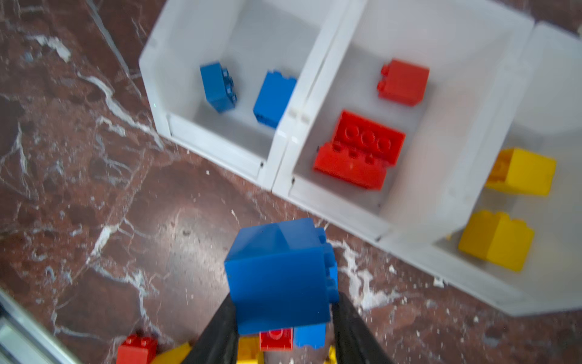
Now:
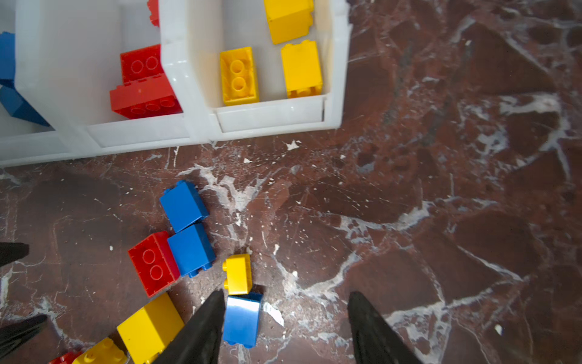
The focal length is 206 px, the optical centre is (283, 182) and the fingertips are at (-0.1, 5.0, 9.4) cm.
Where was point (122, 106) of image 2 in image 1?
[327, 169]
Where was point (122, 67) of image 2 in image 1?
[339, 123]
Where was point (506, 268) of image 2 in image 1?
out of view
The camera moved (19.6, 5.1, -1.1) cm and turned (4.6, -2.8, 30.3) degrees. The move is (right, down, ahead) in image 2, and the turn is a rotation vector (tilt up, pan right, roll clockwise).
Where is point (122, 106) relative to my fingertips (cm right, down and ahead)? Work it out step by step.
In image 1: (327, 169)
Lens distortion: small
With the camera's turn undone = (327, 169) rotated by (-4.6, 2.8, -30.3) degrees = (328, 162)
Shift in x = 328 - 122 = 206 px
Pixels from centre = 328 - 283 = 45 px
Depth = (focal length * move right - pixels from centre * move ahead) / shift = (206 * 19.6 - 45 * (-1.1)) / 206 = (4037.6 - (-49.5)) / 206 = 4087.1 / 206 = 19.8 cm
Right of the camera: about -15.5 cm
Down from the camera: about -7.0 cm
Offset = (right, down, depth) - fingertips = (-15.5, -7.0, 19.8) - (-0.1, 5.0, 9.4) = (-15.4, -12.0, 10.4) cm
Between the fingers? no
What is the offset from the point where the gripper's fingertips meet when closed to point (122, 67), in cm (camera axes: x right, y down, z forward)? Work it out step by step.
In image 1: (339, 123)
Lens distortion: small
With the camera's turn undone = (339, 123) rotated by (-4.6, 2.8, -30.3) degrees = (315, 117)
Shift in x = 315 - 122 = 193 px
Pixels from centre = 315 - 283 = 32 px
Depth = (focal length * move right - pixels from centre * move ahead) / shift = (206 * 19.6 - 32 * (-1.1)) / 193 = (4037.6 - (-35.2)) / 193 = 4072.8 / 193 = 21.1 cm
Right of the camera: about -16.5 cm
Down from the camera: about -11.2 cm
Offset = (right, down, depth) - fingertips = (-16.5, -11.2, 21.1) - (-0.1, 5.0, 9.4) = (-16.4, -16.2, 11.7) cm
Between the fingers? no
